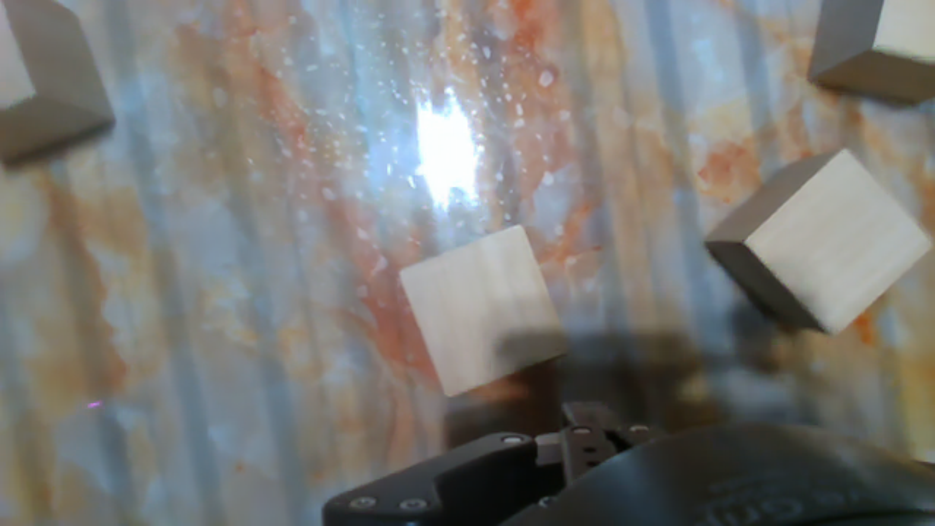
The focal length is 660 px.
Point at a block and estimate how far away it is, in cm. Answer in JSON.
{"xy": [820, 241], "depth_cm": 28.6}
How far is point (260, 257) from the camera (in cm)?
34.2
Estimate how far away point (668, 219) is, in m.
0.343
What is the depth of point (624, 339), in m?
0.346
